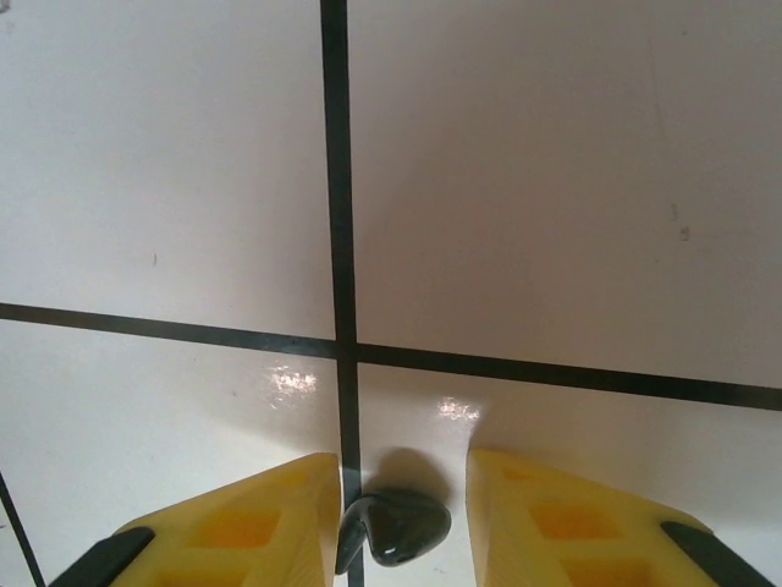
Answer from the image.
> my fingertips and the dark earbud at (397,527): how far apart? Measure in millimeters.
approx 9 millimeters
